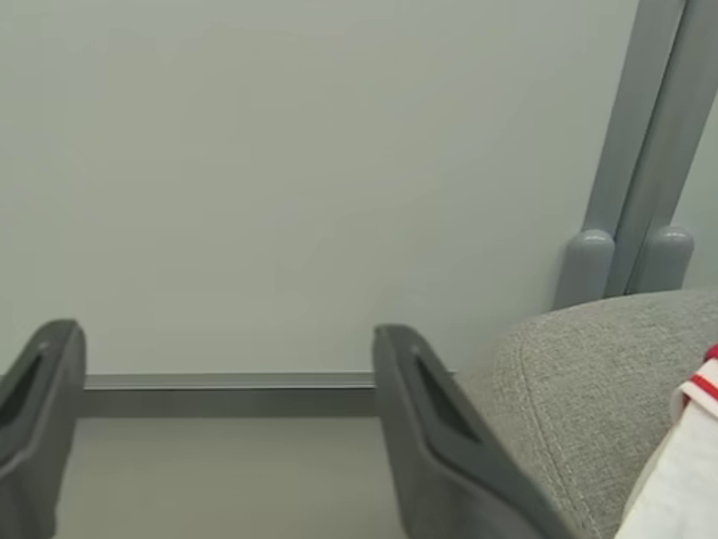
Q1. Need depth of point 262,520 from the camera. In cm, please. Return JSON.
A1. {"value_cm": 65.6}

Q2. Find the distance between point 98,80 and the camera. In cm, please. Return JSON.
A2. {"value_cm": 53.6}

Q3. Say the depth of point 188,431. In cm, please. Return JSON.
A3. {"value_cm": 74.0}

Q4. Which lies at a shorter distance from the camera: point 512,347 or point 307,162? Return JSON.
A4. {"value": "point 512,347"}

